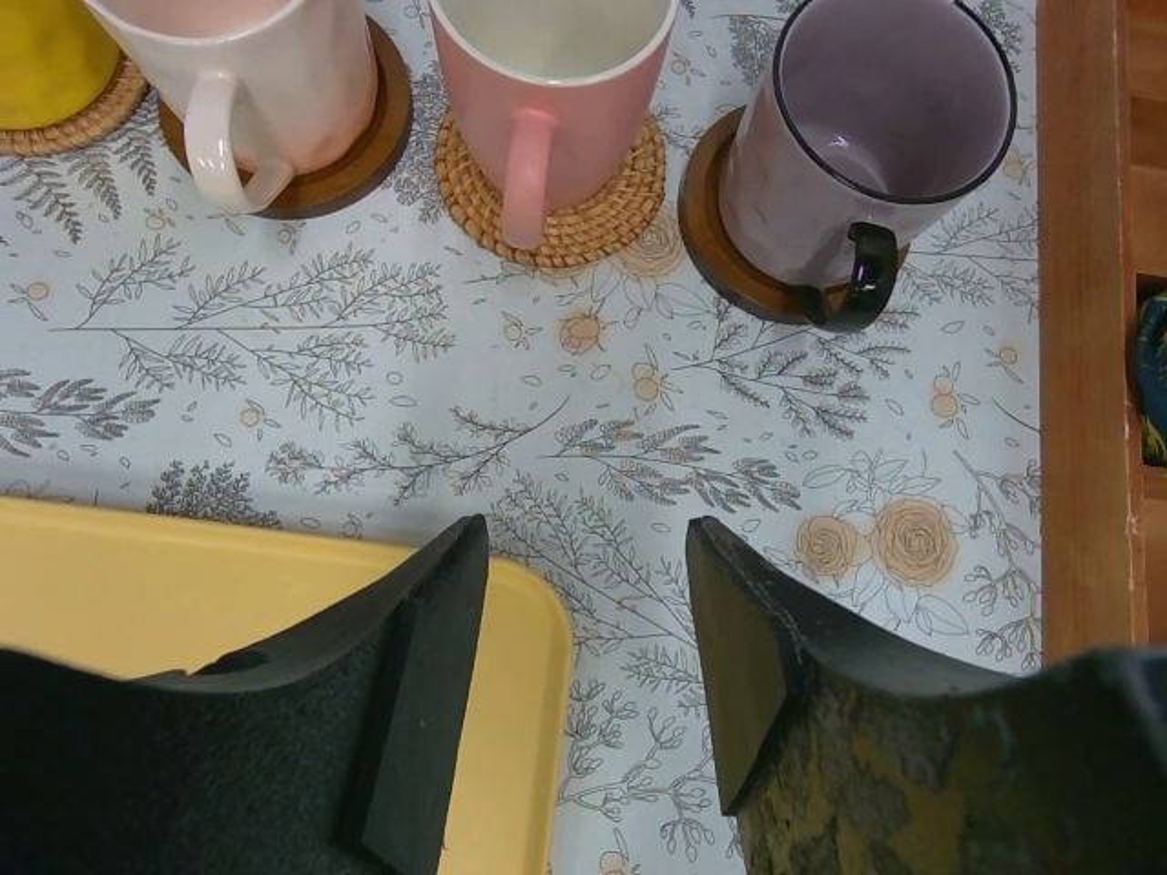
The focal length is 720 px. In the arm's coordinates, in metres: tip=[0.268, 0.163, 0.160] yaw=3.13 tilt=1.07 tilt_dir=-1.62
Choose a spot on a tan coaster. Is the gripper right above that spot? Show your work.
Tan coaster: pixel (580, 236)
Going straight down, the gripper lands at: (566, 562)
Offset right in the image: about 0.004 m
Offset up in the image: about 0.144 m
Image right, in the arm's axes = (cos(yaw), sin(yaw)) = (cos(3.13), sin(3.13)) = (-1.000, 0.012)
Image up, in the arm's axes = (-sin(yaw), cos(yaw)) = (-0.012, -1.000)
Move = offset right * image right + offset up * image up = 0.004 * (-1.000, 0.012) + 0.144 * (-0.012, -1.000) = (-0.006, -0.144) m
Target = tip + move = (0.268, 0.163) + (-0.006, -0.144) = (0.262, 0.019) m
Distance to move = sqrt((-0.006)^2 + (-0.144)^2) = 0.144 m
Lined up (within 0.02 m)? 0.144 >= 0.02, so no
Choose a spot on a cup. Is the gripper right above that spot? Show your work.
Cup: pixel (881, 117)
Going straight down, the gripper lands at: (566, 562)
Offset right in the image: about 0.129 m
Offset up in the image: about 0.183 m
Image right, in the arm's axes = (cos(yaw), sin(yaw)) = (cos(3.13), sin(3.13)) = (-1.000, 0.012)
Image up, in the arm's axes = (-sin(yaw), cos(yaw)) = (-0.012, -1.000)
Move = offset right * image right + offset up * image up = 0.129 * (-1.000, 0.012) + 0.183 * (-0.012, -1.000) = (-0.131, -0.181) m
Target = tip + move = (0.268, 0.163) + (-0.131, -0.181) = (0.137, -0.018) m
Distance to move = sqrt((-0.131)^2 + (-0.181)^2) = 0.223 m
Lined up (within 0.02 m)? 0.223 >= 0.02, so no
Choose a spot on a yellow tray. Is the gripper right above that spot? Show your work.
Yellow tray: pixel (115, 593)
Going straight down, the gripper lands at: (566, 562)
Offset right in the image: about -0.179 m
Offset up in the image: about -0.013 m
Image right, in the arm's axes = (cos(yaw), sin(yaw)) = (cos(3.13), sin(3.13)) = (-1.000, 0.012)
Image up, in the arm's axes = (-sin(yaw), cos(yaw)) = (-0.012, -1.000)
Move = offset right * image right + offset up * image up = -0.179 * (-1.000, 0.012) + (-0.013) * (-0.012, -1.000) = (0.179, 0.011) m
Target = tip + move = (0.268, 0.163) + (0.179, 0.011) = (0.447, 0.174) m
Distance to move = sqrt(0.179^2 + 0.011^2) = 0.179 m
Lined up (within 0.02 m)? 0.179 >= 0.02, so no
